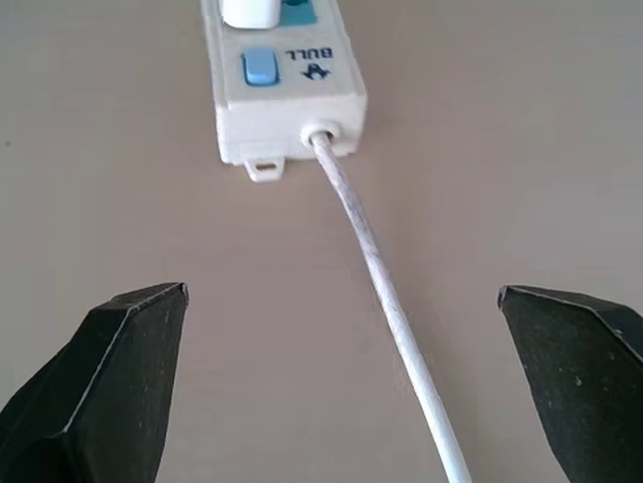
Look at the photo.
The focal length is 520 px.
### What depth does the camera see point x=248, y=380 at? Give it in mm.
Roughly 172 mm from the viewpoint.

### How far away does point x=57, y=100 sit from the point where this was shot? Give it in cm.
Depth: 22.4 cm.

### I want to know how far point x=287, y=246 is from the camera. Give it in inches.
It's roughly 8.0 in from the lens.

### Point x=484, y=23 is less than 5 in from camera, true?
Nope.

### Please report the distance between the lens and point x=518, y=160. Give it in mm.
241 mm from the camera.

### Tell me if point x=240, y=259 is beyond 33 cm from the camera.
Nope.

